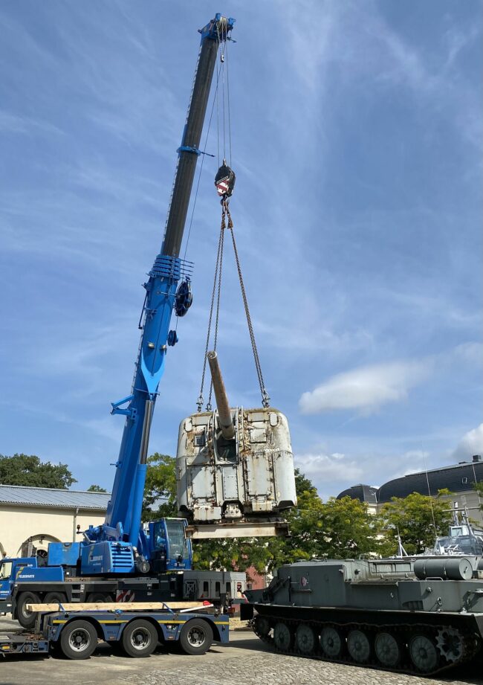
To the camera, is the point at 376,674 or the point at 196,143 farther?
the point at 196,143

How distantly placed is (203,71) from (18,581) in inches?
590

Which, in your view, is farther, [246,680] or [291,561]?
[291,561]

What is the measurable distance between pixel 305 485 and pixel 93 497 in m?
13.1

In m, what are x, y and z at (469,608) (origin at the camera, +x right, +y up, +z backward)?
(4.25, -4.95, -12.49)

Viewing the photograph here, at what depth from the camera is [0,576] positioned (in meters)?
19.6

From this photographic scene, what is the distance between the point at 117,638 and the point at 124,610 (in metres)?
0.60

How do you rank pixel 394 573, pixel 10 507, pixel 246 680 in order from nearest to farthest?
1. pixel 246 680
2. pixel 394 573
3. pixel 10 507

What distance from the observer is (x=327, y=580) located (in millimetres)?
15500

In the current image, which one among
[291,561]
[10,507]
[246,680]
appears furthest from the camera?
[10,507]

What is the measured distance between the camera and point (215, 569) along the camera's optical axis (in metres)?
26.2

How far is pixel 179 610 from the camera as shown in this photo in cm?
1598

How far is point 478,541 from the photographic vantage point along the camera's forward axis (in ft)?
69.7

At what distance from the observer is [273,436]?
54.6 ft

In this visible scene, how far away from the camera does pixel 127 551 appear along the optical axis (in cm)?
1683

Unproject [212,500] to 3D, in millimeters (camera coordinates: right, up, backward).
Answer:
(-717, -3848, -16391)

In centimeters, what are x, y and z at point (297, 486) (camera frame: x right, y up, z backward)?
(335, -861, -4009)

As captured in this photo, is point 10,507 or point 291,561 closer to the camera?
point 291,561

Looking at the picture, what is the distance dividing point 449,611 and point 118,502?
28.2 ft

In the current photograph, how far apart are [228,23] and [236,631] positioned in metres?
19.2

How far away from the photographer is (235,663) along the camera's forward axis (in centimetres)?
1416

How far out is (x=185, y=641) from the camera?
51.7ft

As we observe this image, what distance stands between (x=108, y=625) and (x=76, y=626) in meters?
0.73
